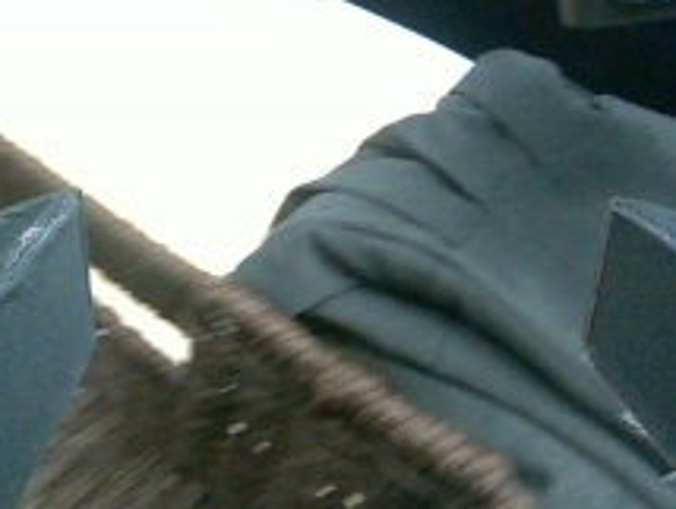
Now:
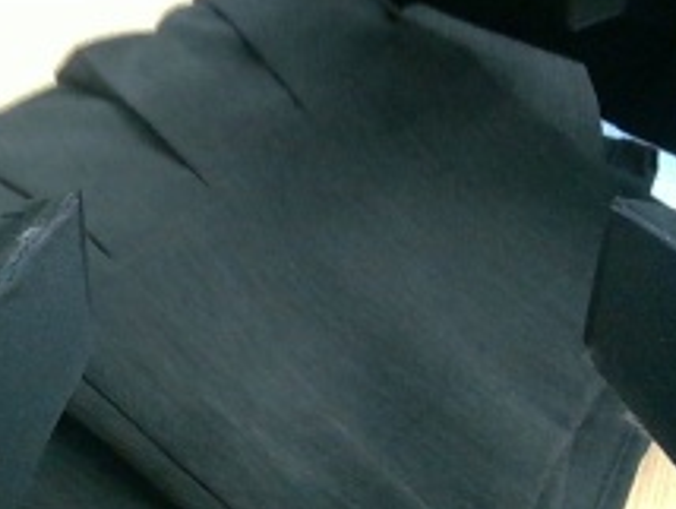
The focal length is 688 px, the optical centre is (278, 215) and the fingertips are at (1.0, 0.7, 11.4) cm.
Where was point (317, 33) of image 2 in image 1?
[544, 116]
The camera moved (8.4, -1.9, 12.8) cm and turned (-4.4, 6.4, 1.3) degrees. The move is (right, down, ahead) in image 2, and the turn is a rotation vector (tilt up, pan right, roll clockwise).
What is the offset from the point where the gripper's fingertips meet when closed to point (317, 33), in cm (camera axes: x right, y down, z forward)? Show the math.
Match in image 1: (544, 116)
Lens distortion: small
Corrected for the turn = (544, 116) rotated by (4.4, -6.4, -1.3) degrees = (459, 61)
Disparity in x = 459 - 317 = 142 px
Pixels from centre = 459 - 278 = 181 px
Depth = (focal length · move right - pixels from centre · move ahead) / disparity = (688 · 8.4 - 181 · 12.8) / 142 = (5779.2 - 2316.8) / 142 = 3462.4 / 142 = 24.4 cm
Right of the camera = (x - centre x) · depth / focal length = (317 - 278) · 24.4 / 688 = 1.4 cm
Down from the camera = (y - centre y) · depth / focal length = (33 - 215) · 24.4 / 688 = -6.5 cm
From the fingertips = (right, down, depth) - fingertips = (1.4, -6.5, 24.4) - (1.0, 0.7, 11.4) = (0.4, -7.2, 13.0) cm
Between the fingers? no
